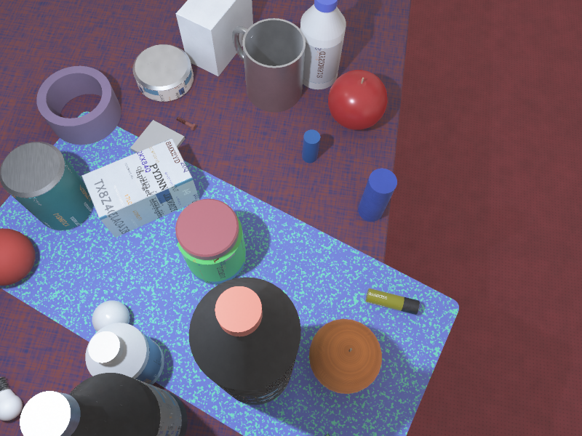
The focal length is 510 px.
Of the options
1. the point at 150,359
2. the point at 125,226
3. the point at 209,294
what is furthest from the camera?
the point at 125,226

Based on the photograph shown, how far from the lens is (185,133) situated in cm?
73.8

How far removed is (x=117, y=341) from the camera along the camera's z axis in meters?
0.49

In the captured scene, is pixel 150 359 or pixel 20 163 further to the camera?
pixel 20 163

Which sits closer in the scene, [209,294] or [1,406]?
[209,294]

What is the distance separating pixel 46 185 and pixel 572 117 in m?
1.75

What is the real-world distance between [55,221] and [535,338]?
4.365ft

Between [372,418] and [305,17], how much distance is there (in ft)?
1.71

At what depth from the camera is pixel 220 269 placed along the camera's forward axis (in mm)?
593

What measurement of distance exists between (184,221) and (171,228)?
0.389 ft

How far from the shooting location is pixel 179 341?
0.62m

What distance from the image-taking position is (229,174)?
28.10 inches

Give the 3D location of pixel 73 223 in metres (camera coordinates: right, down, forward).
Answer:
(-0.285, 0.007, 0.660)

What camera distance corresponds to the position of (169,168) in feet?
2.09

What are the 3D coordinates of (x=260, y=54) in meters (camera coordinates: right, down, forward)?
(-0.046, -0.243, 0.750)

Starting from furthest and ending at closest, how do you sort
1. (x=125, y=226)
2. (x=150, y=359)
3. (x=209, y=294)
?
(x=125, y=226)
(x=150, y=359)
(x=209, y=294)

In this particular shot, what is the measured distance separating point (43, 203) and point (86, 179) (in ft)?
0.19

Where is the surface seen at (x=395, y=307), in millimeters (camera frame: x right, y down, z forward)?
(130, 112, 631)

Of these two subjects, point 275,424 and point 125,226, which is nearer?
point 275,424

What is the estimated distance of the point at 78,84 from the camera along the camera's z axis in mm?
736

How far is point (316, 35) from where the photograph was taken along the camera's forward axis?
2.218 ft

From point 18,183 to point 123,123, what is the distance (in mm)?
203

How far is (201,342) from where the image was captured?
373 millimetres
